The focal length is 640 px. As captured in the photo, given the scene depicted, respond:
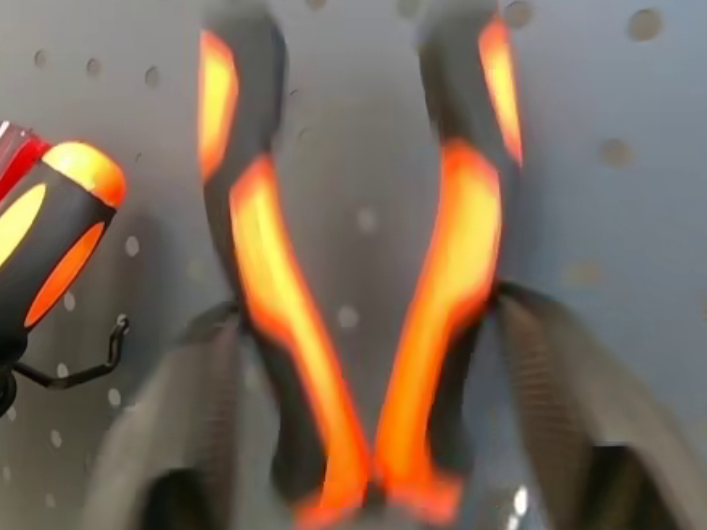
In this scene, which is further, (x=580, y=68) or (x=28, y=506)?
(x=28, y=506)

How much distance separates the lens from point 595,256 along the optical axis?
131 mm

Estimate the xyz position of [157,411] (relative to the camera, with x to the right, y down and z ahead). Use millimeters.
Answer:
(-31, 23, 98)

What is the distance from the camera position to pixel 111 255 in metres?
0.192

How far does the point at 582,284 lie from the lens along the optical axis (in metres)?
0.132

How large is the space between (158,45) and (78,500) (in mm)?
149

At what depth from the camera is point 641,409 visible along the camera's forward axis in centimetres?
9.6

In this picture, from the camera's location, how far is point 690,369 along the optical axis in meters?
0.125

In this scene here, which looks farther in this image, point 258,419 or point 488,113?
point 258,419

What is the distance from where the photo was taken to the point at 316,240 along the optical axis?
16.0 cm

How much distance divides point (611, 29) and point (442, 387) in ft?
0.258

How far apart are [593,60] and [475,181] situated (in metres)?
0.037

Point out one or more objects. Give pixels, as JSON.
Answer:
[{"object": "orange-and-black pliers", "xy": [443, 293]}]

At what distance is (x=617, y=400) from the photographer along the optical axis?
3.88 inches

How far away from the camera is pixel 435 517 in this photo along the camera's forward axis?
0.154 meters

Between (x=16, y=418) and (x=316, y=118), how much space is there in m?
0.156

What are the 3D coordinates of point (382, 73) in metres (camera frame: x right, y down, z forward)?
(0.007, -0.045, 0.149)

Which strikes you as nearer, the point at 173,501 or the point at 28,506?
the point at 173,501
